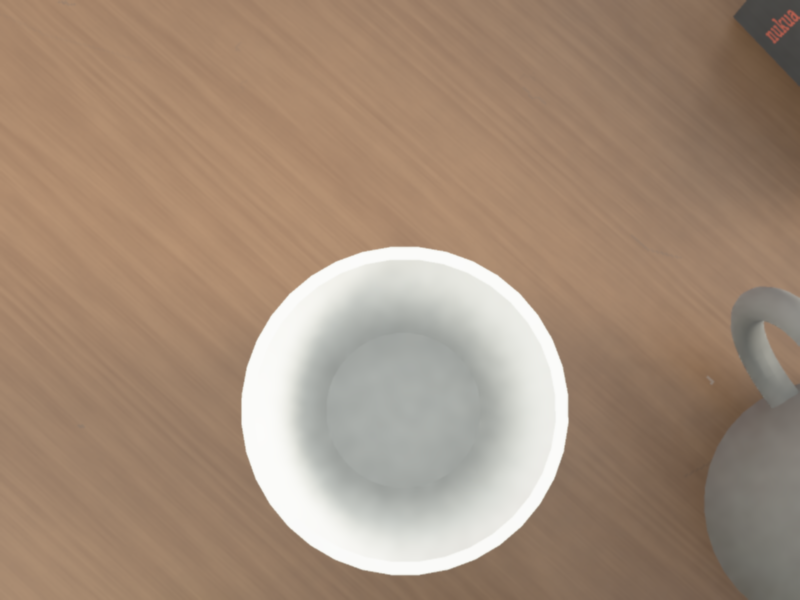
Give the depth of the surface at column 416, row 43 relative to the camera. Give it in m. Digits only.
0.440
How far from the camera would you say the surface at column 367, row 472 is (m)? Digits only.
0.423
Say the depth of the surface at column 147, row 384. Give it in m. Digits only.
0.429
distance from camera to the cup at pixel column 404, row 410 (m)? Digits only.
0.425
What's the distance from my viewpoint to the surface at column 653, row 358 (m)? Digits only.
0.430
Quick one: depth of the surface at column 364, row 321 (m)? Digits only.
0.393
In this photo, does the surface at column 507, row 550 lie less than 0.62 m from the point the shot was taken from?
yes
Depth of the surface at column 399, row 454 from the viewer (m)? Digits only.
0.423
